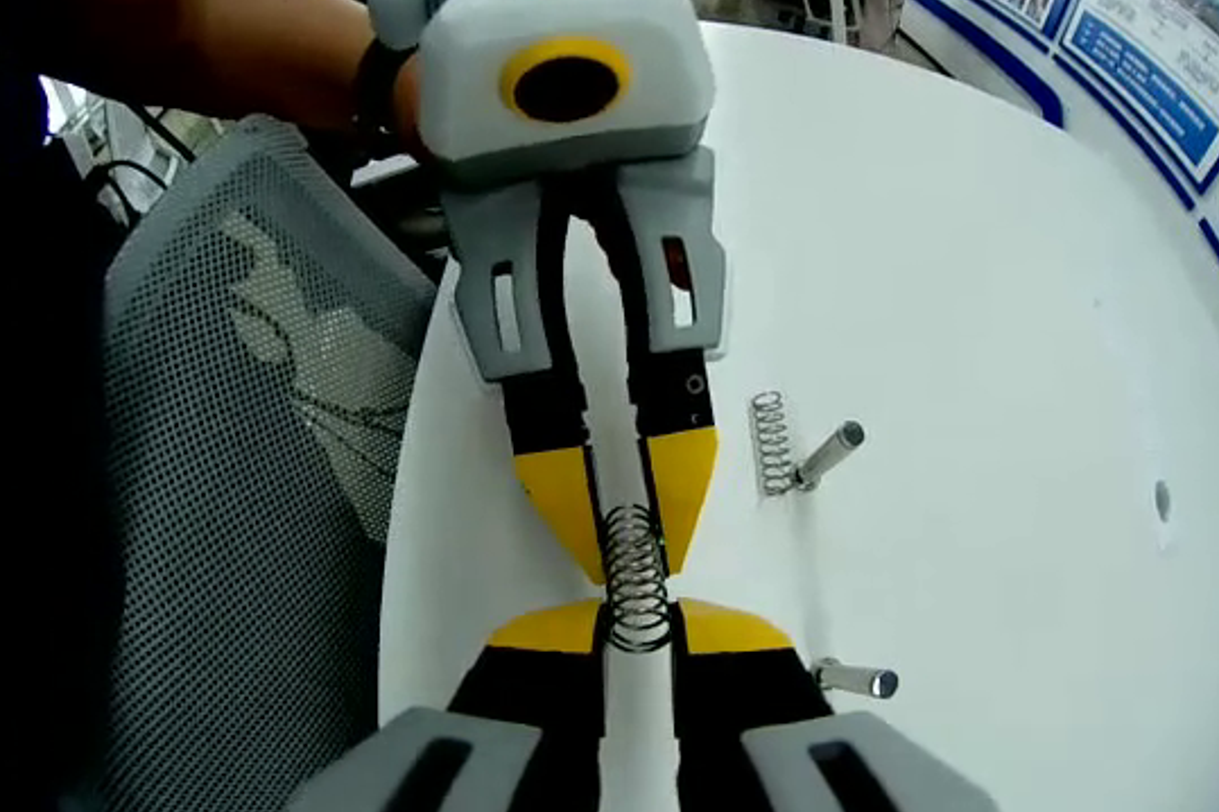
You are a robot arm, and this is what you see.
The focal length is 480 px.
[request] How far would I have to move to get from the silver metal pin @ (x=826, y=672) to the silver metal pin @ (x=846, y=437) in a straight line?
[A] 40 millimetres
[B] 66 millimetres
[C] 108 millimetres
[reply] C
